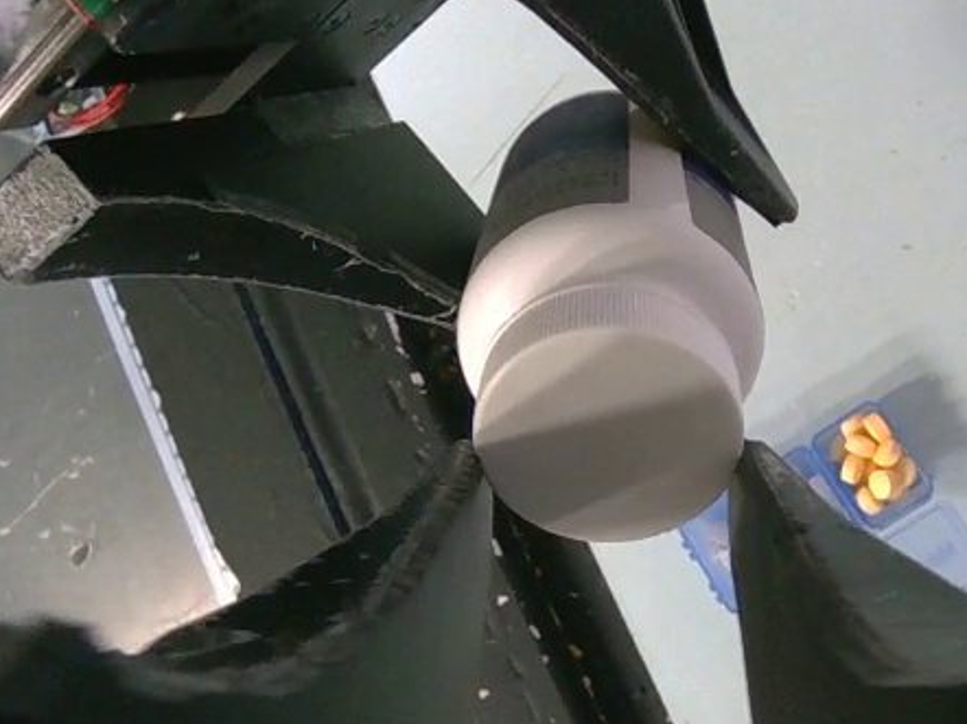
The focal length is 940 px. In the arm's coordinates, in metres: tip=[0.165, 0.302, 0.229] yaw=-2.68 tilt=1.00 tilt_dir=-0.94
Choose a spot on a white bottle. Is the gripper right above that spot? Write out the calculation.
White bottle: at (611, 311)
Where the gripper would land: (612, 457)
Error right in the image ≈ 0.006 m
Error up in the image ≈ 0.021 m
Image right, in the arm's axes = (cos(yaw), sin(yaw)) = (cos(-2.68), sin(-2.68)) = (-0.895, -0.445)
Image up, in the arm's axes = (-sin(yaw), cos(yaw)) = (0.445, -0.895)
Move = error right × image right + error up × image up = 0.006 × (-0.895, -0.445) + 0.021 × (0.445, -0.895) = (0.004, -0.021) m
New position = tip + move = (0.165, 0.302) + (0.004, -0.021) = (0.169, 0.281) m
Distance to move = √(0.004² + (-0.021)²) = 0.021 m
Lined up (within 0.02 m)? 0.021 ≥ 0.02, so no
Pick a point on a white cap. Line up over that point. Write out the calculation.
White cap: at (611, 399)
Where the gripper would land: (612, 457)
Error right in the image ≈ 0.005 m
Error up in the image ≈ 0.009 m
Image right, in the arm's axes = (cos(yaw), sin(yaw)) = (cos(-2.68), sin(-2.68)) = (-0.895, -0.445)
Image up, in the arm's axes = (-sin(yaw), cos(yaw)) = (0.445, -0.895)
Move = error right × image right + error up × image up = 0.005 × (-0.895, -0.445) + 0.009 × (0.445, -0.895) = (0.000, -0.010) m
New position = tip + move = (0.165, 0.302) + (0.000, -0.010) = (0.165, 0.292) m
Distance to move = √(0.000² + (-0.010)²) = 0.010 m
Lined up already (within 0.02 m)? 0.010 < 0.02, so yes
